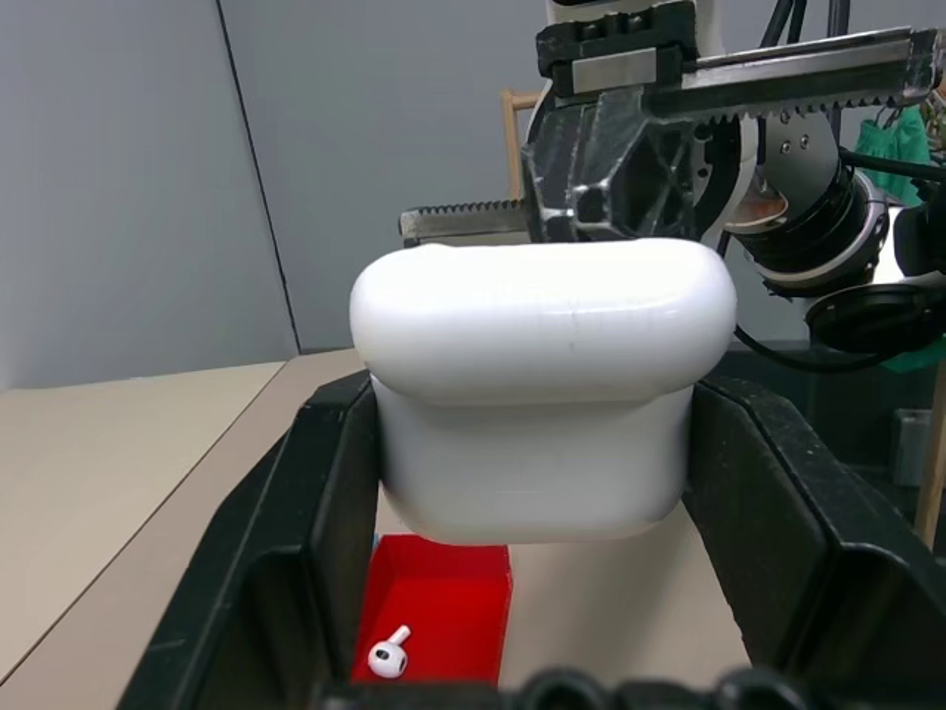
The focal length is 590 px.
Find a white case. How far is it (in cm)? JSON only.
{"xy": [537, 369], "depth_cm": 7.2}
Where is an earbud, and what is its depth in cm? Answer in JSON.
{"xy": [386, 658], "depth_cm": 27.9}
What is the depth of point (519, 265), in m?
0.073
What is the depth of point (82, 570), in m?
0.402
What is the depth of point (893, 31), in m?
0.100
